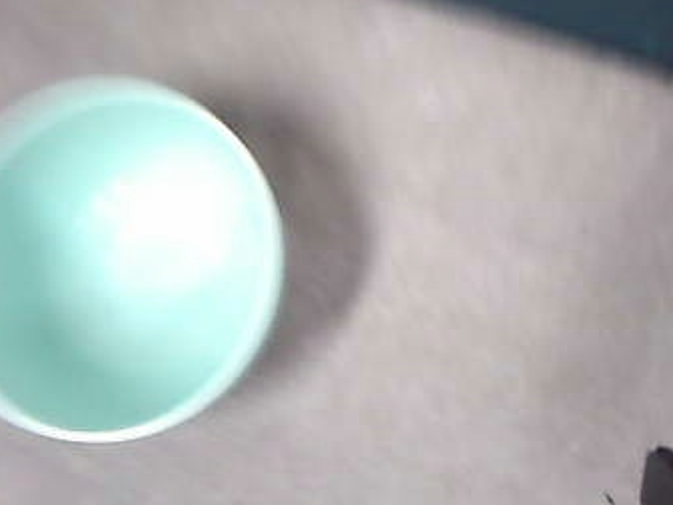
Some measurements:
**Please report the distance between the lens and point (154, 270). In mm, please. Reply in plain English.**
Roughly 345 mm.

**i need the depth for the mint-green bowl located at (106, 260)
In mm, please. Reply in plain English.**
Roughly 344 mm.

**depth from camera for point (62, 170)
In mm, please. Reply in plain English.**
It's roughly 320 mm from the lens.

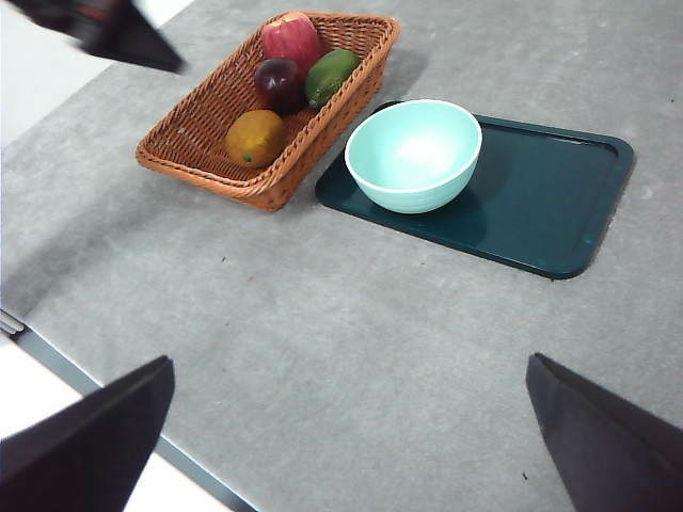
**Please report the distance between the lens and the green fruit located at (329, 73). In mm, please. Reply in plain English.**
Roughly 523 mm.

**i need the depth for the mint-green bowl located at (415, 153)
In mm, please. Reply in plain English.**
Roughly 472 mm.

**depth from camera for the basket located at (204, 128)
In mm, please. Reply in plain English.**
It's roughly 563 mm from the lens.

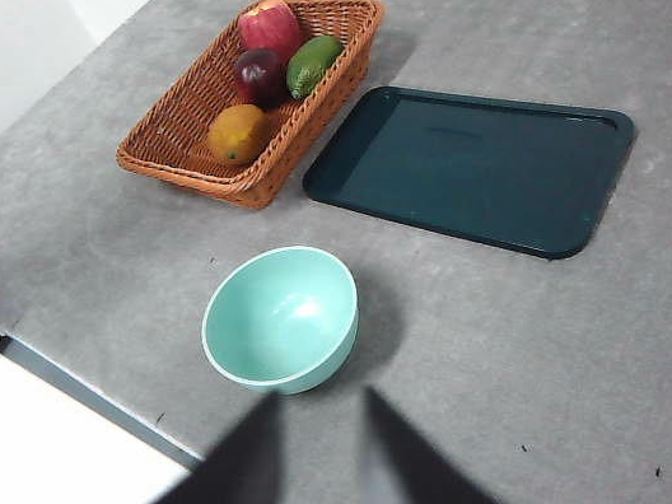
**Please report the distance between the lens and the mint-green bowl located at (283, 317). In mm, please. Reply in plain English.**
Roughly 463 mm.

**i need the depth for the red apple located at (269, 24)
In mm, please. Reply in plain English.**
Roughly 641 mm.

**depth from camera for point (197, 18)
In mm, please. Reply in plain English.**
It's roughly 862 mm from the lens.

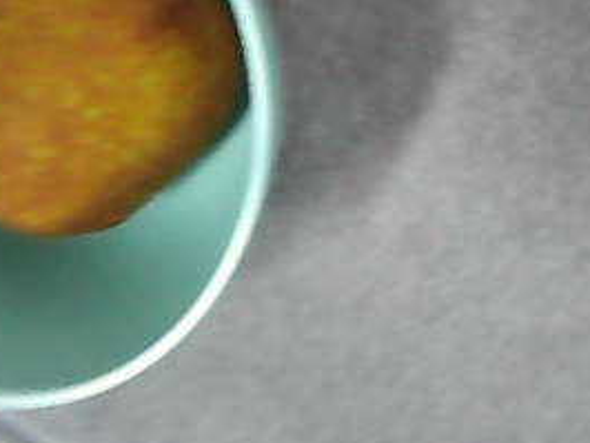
**Please report the distance between the lens and the orange-brown fruit located at (87, 83). In mm, please. Reply in plain English.**
Roughly 194 mm.

**i need the depth for point (198, 94)
In mm, please. Reply in plain English.**
Roughly 199 mm.

**depth from camera for point (182, 379)
In mm, please. Reply in plain English.**
It's roughly 254 mm from the lens.

